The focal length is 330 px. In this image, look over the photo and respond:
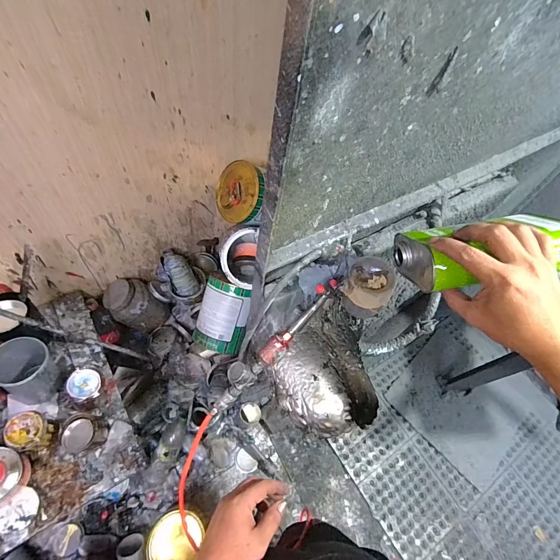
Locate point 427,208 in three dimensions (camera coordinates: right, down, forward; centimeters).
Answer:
(29.2, -14.2, 64.4)

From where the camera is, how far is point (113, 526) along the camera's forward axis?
3.631ft

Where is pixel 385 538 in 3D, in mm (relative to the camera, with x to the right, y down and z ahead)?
(377, 925, 1163)

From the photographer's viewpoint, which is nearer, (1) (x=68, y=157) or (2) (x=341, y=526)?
(1) (x=68, y=157)

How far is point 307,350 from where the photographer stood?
55.3cm

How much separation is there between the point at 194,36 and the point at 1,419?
3.030ft

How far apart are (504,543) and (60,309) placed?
1.72 metres

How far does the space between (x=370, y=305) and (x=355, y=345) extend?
0.578 feet

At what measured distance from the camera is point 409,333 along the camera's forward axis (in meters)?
0.81

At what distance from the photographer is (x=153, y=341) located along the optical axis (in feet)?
3.49

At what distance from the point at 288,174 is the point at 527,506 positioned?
5.435 ft

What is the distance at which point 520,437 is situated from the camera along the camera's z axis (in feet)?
4.52

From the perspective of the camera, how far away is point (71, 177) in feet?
2.25

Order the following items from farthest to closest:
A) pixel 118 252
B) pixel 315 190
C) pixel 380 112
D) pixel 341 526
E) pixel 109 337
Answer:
pixel 341 526
pixel 109 337
pixel 118 252
pixel 315 190
pixel 380 112

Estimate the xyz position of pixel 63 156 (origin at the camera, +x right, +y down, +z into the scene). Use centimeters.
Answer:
(-43.1, -24.6, 64.9)

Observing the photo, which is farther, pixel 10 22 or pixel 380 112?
pixel 10 22

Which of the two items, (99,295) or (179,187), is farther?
(99,295)

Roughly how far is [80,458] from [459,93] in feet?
3.23

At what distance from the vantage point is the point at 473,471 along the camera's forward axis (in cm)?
131.8

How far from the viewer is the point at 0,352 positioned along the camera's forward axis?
0.68m

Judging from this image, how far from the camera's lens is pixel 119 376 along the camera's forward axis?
1.02m

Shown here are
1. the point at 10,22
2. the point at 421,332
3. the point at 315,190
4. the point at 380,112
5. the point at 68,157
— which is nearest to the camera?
the point at 380,112

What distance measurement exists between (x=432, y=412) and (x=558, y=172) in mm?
1025
